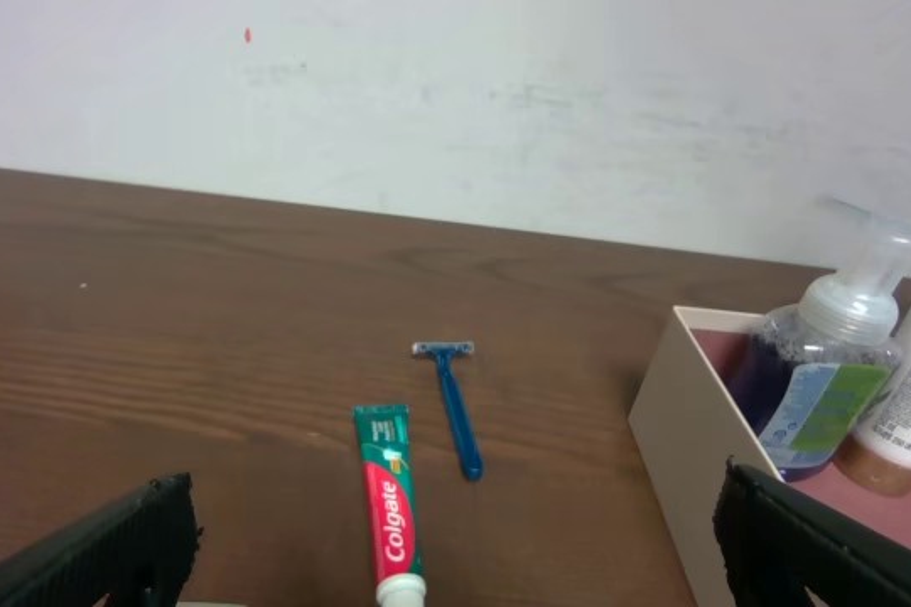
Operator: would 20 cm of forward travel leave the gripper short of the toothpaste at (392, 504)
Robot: No
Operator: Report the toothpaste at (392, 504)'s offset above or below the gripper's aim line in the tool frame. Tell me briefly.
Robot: That's 13.3 cm down, gripper frame.
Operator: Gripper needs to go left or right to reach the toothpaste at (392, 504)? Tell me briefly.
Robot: From what I can see, left.
